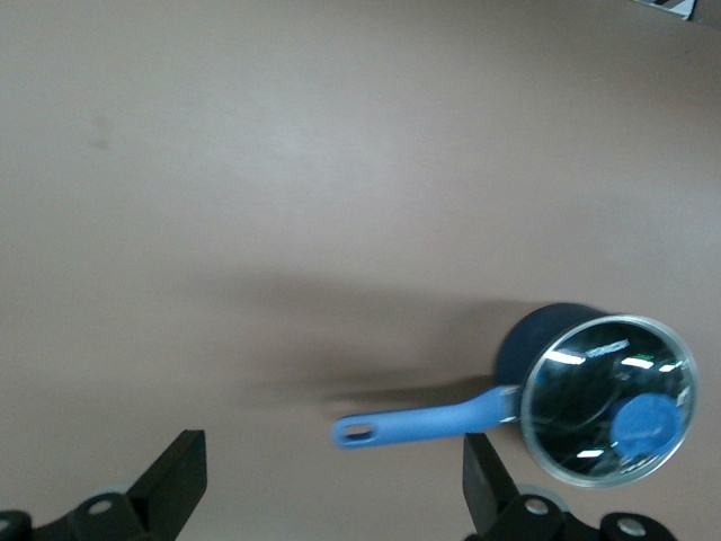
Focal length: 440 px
If I drew a straight line from the handle located at (424, 422) to the surface at (504, 32), how long would it be?
Answer:
38.2 centimeters
how far is it the surface at (82, 173) to the surface at (32, 467)
Answer:
31.1 centimeters
Which is farther from the spot the photo was taken from, the surface at (671, 251) or the surface at (82, 173)?
Answer:
the surface at (671, 251)
Along the viewing direction, how far away is the pot located at (531, 344)?
Answer:
43.5 centimeters
The handle located at (424, 422) further away than the surface at (486, 219)? (Y/N)
Answer:
N
Guess how far the surface at (157, 219) is from the lens.
Answer:
42.7 centimeters
